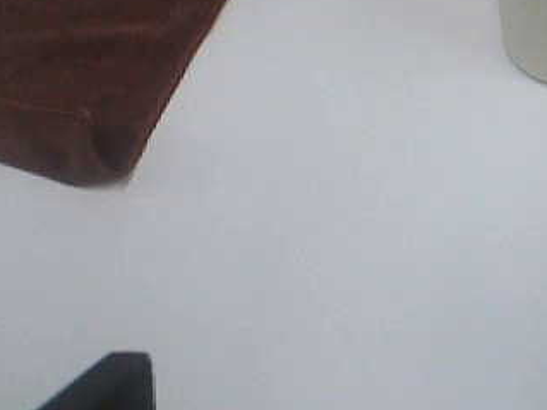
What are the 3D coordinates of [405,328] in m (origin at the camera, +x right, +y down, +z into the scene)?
(0.052, 0.049, 0.339)

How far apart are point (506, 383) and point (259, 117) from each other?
0.160 m

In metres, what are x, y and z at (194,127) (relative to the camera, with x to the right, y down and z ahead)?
(-0.035, -0.035, 0.391)

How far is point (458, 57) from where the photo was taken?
0.408 meters

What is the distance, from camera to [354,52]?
41.1 cm

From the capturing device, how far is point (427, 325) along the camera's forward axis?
339 millimetres

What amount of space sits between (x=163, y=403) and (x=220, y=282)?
0.053 m

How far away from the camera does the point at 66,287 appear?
35.3 cm

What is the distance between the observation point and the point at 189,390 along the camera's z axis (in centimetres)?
33.0

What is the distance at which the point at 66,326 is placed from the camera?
0.345 m

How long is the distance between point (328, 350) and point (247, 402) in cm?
3.6

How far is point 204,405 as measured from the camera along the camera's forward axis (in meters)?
0.327

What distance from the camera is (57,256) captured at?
360mm

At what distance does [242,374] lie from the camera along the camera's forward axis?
33.2cm

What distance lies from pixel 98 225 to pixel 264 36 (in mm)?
122

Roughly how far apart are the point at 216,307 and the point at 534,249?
134mm

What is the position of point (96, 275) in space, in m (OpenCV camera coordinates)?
(-0.070, 0.028, 0.356)

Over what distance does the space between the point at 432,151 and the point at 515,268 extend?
0.217 ft
